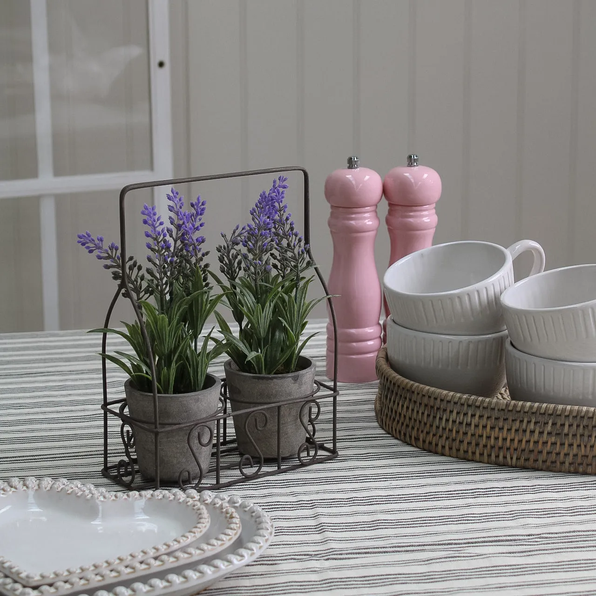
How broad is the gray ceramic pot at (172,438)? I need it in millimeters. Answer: 69
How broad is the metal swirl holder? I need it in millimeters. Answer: 193
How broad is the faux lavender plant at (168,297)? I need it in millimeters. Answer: 105
